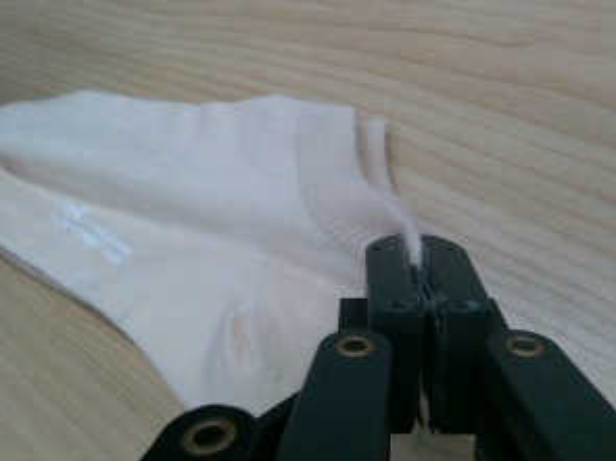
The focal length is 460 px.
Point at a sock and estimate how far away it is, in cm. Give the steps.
Position in the image: (199, 213)
Endpoints: (102, 312), (274, 96)
Span in pixels = sqrt((274 - 102)^2 + (312 - 96)^2) = 276 px
Physical span ≈ 8.1 cm
Distance from the camera = focal length * physical span / span in pixels = 460 * 8.1 / 276 = 13.5 cm
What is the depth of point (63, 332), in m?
0.141
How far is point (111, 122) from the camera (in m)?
0.165
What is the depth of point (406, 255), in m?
0.095
